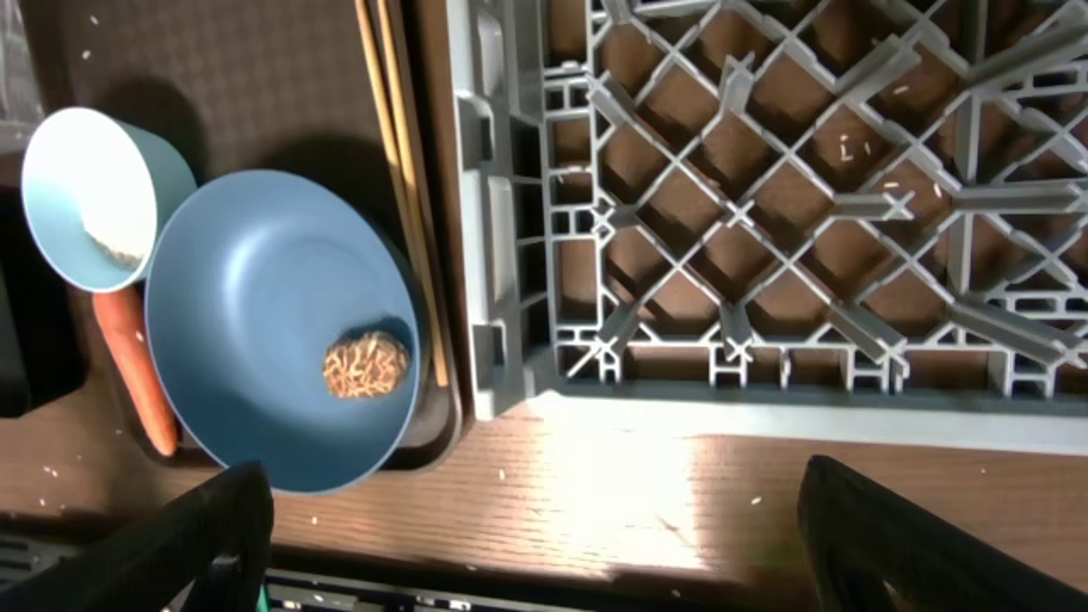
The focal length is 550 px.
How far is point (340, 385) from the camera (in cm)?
35.3
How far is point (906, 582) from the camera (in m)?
0.070
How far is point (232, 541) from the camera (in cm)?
8.4
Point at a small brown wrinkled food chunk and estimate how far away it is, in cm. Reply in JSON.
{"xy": [368, 362], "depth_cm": 34.5}
